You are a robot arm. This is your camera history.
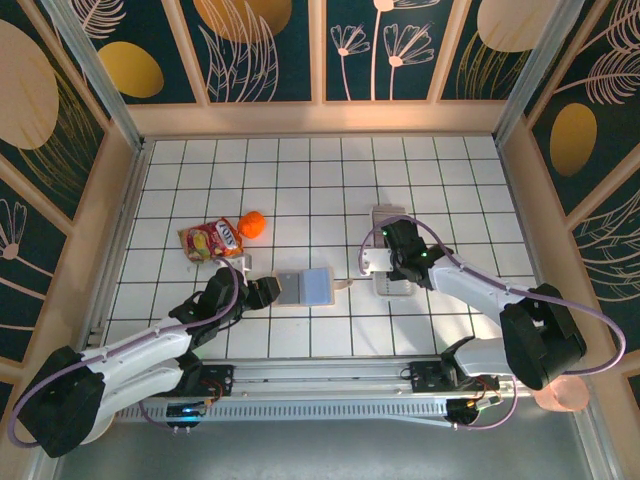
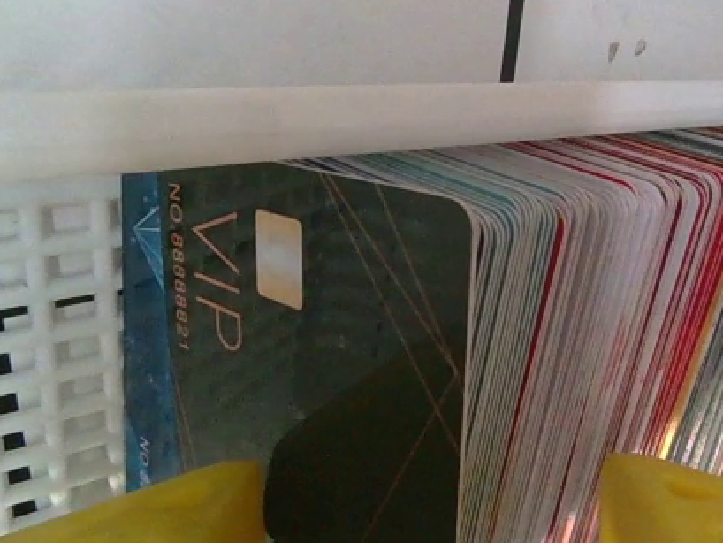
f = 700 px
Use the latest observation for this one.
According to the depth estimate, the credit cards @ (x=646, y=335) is ten centimetres from the camera.
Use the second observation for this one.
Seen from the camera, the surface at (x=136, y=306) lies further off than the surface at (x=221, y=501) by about three centimetres.
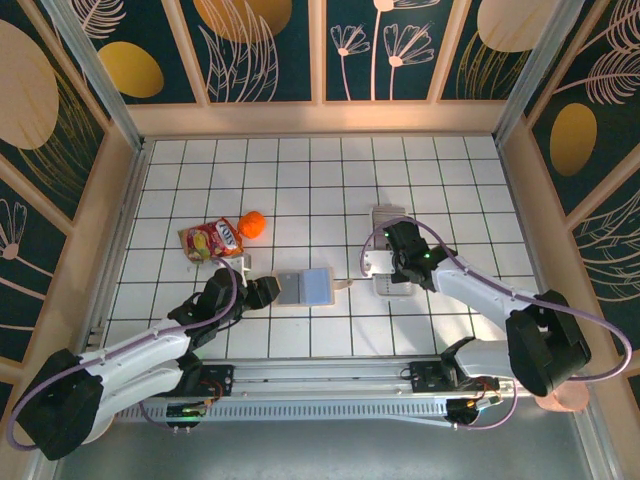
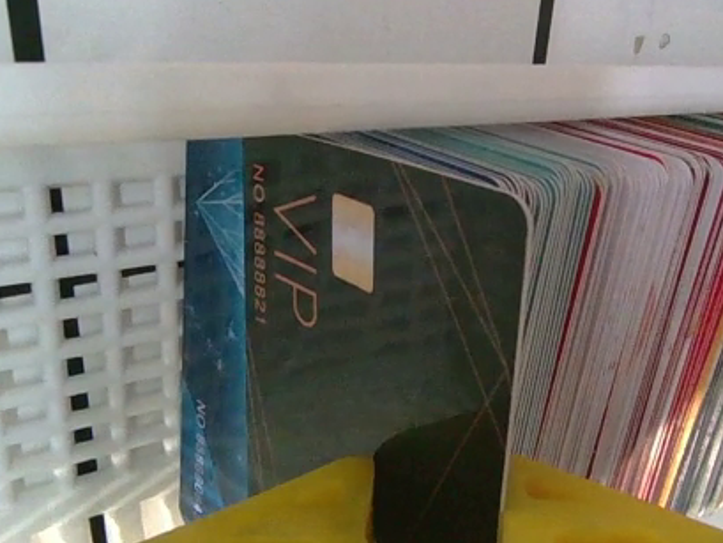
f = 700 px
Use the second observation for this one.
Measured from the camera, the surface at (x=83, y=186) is eleven centimetres away.
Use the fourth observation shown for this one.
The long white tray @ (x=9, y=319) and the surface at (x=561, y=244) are nine centimetres apart.
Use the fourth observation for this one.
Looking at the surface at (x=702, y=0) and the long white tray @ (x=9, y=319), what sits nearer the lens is the long white tray @ (x=9, y=319).
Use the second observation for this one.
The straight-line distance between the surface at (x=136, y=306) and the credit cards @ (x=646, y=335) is eight centimetres.
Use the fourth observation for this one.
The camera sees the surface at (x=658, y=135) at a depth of eleven centimetres.
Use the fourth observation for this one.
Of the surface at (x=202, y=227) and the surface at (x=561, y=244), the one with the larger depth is the surface at (x=202, y=227).
